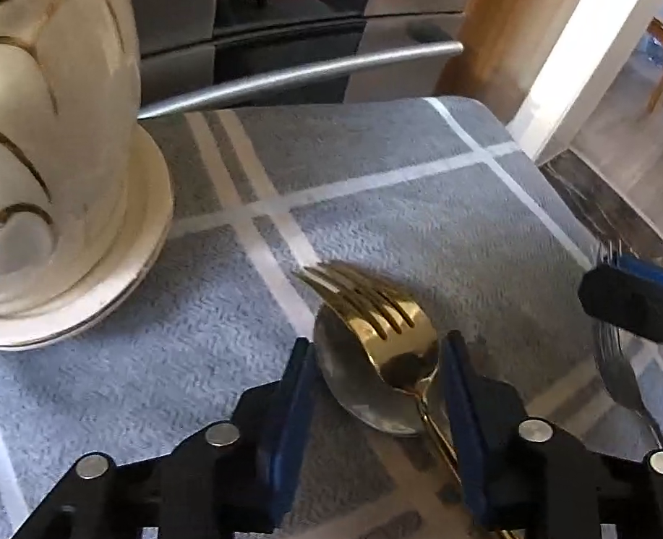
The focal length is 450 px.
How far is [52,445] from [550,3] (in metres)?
0.931

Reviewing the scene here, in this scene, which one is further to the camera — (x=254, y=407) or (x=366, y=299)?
(x=366, y=299)

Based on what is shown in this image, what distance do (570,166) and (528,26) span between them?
58.4 cm

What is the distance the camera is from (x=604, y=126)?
136.0 cm

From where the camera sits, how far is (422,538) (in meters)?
0.113

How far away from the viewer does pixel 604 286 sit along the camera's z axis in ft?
0.415

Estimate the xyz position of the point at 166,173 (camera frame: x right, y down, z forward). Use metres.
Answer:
(-0.056, -0.031, 0.139)

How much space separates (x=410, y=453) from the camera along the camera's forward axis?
128mm

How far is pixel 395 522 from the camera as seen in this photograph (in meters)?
0.115

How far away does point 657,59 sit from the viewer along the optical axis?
2.210 metres

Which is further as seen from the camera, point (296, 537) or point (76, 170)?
point (296, 537)

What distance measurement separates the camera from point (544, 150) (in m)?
1.005

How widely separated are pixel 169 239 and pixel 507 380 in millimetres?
130

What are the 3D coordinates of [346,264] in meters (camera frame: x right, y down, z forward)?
(0.005, -0.002, 0.161)

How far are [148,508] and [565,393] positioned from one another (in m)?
0.145

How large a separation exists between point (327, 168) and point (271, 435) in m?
0.128

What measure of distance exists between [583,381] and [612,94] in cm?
199.7

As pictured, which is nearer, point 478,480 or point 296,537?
point 478,480

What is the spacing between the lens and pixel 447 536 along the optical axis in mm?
114

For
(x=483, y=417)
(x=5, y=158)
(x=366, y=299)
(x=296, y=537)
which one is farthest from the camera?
(x=366, y=299)

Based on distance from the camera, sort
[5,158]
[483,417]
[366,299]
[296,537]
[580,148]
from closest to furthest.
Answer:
[5,158]
[483,417]
[296,537]
[366,299]
[580,148]

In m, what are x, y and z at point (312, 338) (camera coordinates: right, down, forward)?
(-0.006, 0.021, 0.133)

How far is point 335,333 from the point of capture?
13.2 centimetres
